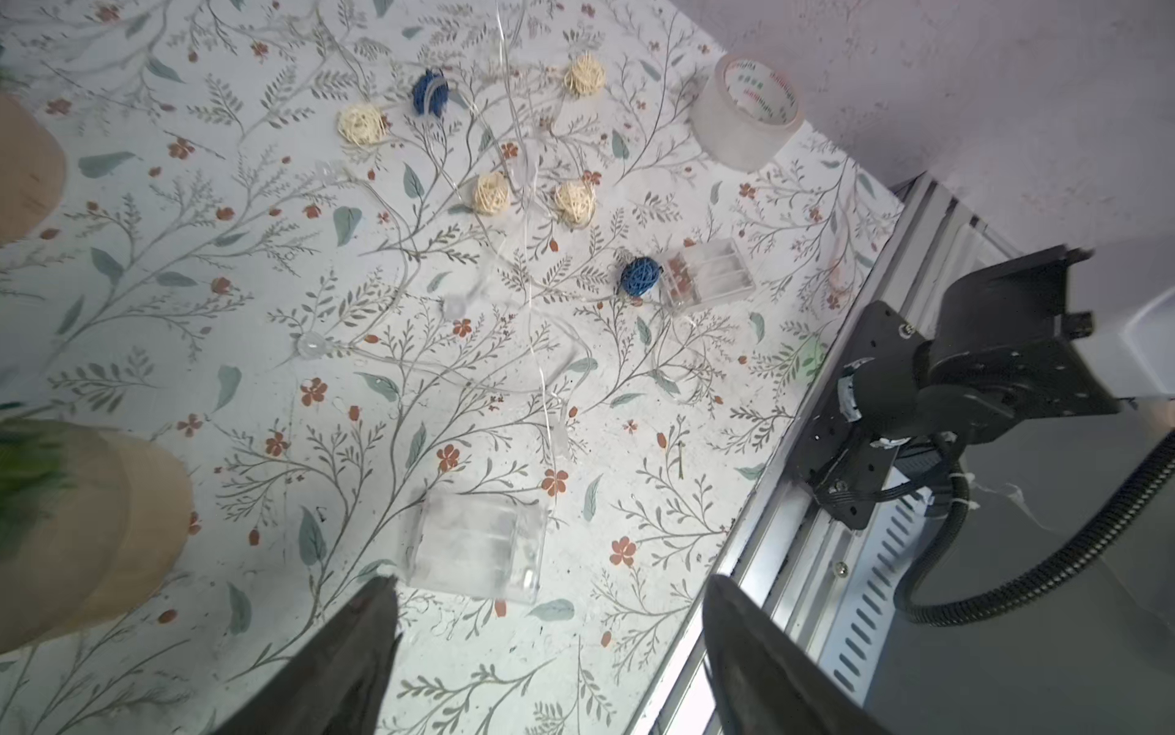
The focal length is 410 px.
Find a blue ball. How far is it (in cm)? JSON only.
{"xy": [642, 271], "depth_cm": 32.0}
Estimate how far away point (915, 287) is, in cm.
41.5
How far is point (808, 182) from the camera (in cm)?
42.6
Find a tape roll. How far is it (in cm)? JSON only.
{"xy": [748, 118], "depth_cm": 36.9}
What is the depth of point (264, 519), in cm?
23.9
